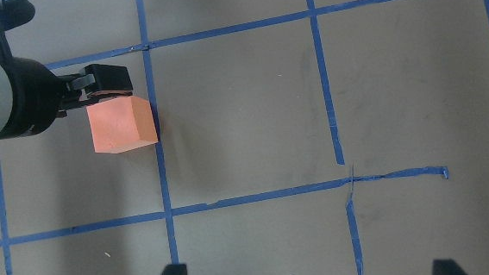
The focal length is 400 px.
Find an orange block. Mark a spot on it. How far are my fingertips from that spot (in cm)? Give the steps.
Where the fingertips would meet: at (307, 271), depth ≈ 16.0 cm
Orange block: at (122, 121), depth ≈ 49.3 cm
Ahead = object depth − fingertip depth = 49.3 − 16.0 = 33.3 cm
Right of the fingertips ≈ -20.3 cm
Down from the fingertips ≈ -6.5 cm
Total distance = √(ahead² + right² + down²) = √(33.3² + (-20.3)² + (-6.5)²) = 39.5 cm
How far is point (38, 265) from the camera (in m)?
0.547
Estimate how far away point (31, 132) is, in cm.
35.3
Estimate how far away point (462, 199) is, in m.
0.512
